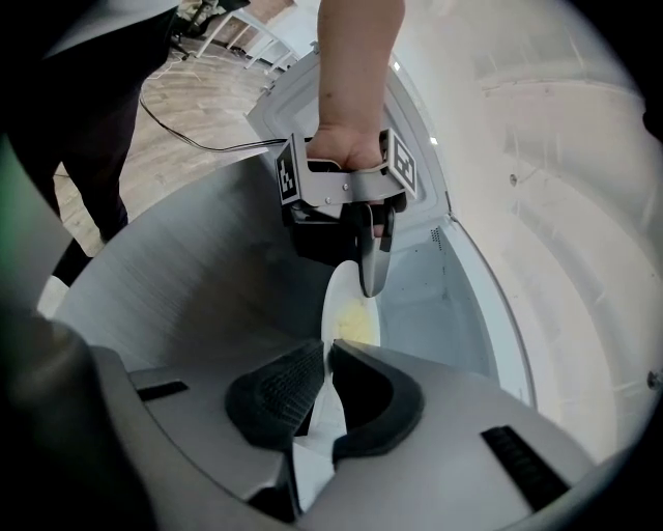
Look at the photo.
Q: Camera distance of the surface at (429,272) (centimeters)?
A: ~34.4 cm
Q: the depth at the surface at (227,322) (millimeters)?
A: ~142 mm
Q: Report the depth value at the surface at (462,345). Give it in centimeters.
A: ~28.0 cm
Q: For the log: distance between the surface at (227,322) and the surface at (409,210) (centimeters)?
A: ~31.8 cm
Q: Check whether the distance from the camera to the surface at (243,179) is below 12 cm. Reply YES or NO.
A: NO
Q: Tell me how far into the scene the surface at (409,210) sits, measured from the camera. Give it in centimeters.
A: ~25.8 cm
